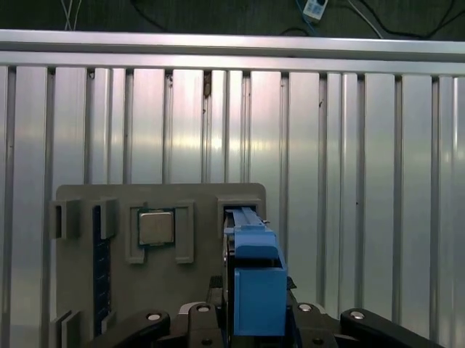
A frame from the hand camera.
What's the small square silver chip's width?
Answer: 0.032 m.
